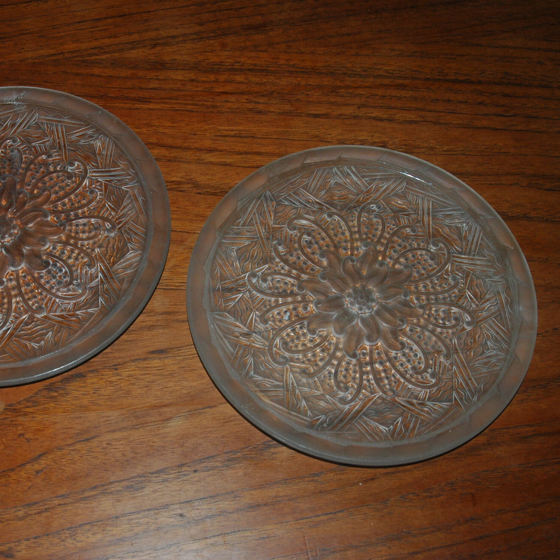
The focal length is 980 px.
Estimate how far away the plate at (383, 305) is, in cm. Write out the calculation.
Opposite edges: (186, 305), (536, 305)
Physical size ~ 28.5 cm
Size in pixels = 536 - 186 = 350 px
Depth = focal length * physical size / size in pixels = 980 * 28.5 / 350 = 79.8 cm
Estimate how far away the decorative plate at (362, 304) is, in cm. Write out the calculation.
Opposite edges: (187, 304), (536, 304)
Physical size ~ 28.4 cm
Size in pixels = 536 - 187 = 349 px
Depth = focal length * physical size / size in pixels = 980 * 28.4 / 349 = 79.7 cm
